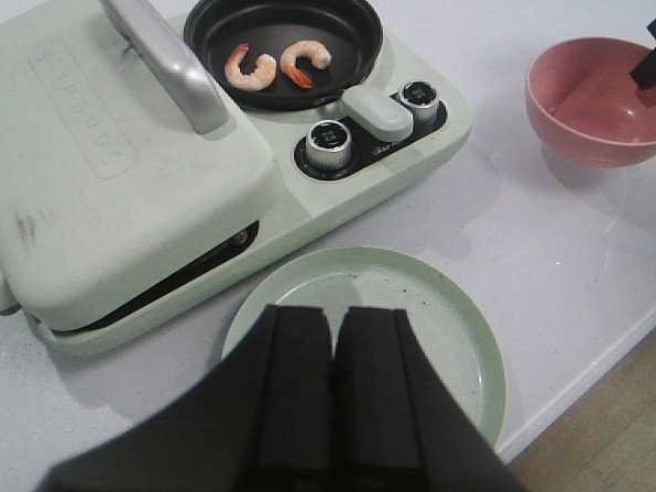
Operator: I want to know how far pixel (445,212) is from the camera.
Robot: In this image, the depth of pixel (445,212) is roughly 450 mm.
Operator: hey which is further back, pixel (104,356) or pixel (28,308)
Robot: Of pixel (104,356) and pixel (28,308), the more distant from the viewpoint is pixel (104,356).
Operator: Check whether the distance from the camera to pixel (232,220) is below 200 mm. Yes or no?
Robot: no
